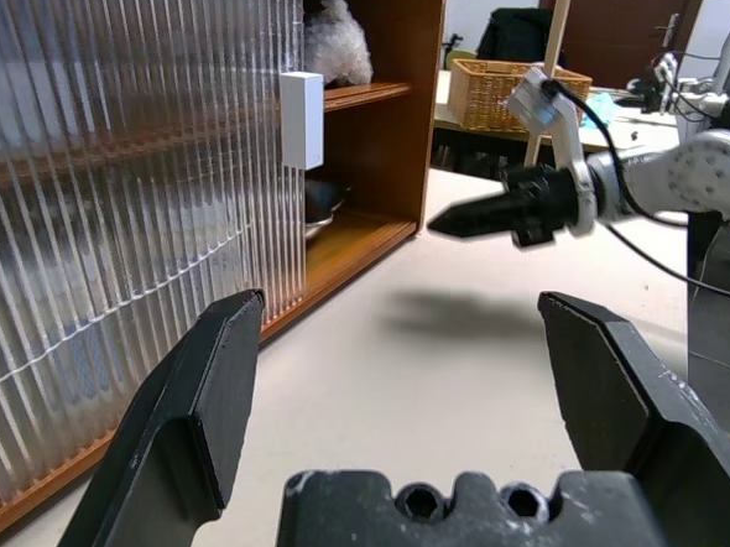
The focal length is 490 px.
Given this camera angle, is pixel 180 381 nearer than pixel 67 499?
Yes

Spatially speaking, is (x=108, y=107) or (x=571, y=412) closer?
(x=571, y=412)

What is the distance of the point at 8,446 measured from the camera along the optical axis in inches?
8.83

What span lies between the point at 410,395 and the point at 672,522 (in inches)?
10.40

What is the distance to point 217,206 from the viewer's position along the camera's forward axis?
11.58 inches

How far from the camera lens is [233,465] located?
82 mm

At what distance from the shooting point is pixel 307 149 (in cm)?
32.5

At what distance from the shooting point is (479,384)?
34.1 centimetres

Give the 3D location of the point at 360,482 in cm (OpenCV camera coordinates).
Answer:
(-0.1, 2.7, 6.2)

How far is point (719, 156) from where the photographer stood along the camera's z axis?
1.141 ft

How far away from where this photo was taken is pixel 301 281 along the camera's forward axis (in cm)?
38.8

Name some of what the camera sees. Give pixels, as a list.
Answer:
- wicker basket (506, 90)

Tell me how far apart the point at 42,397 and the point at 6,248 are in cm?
7.7

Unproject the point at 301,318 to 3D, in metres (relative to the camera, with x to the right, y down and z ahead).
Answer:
(-0.053, 0.038, 0.408)

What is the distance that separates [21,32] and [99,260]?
0.099 meters

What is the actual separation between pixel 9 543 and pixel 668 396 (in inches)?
11.55

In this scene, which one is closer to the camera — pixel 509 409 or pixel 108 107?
pixel 108 107

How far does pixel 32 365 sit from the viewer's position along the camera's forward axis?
22.3 cm
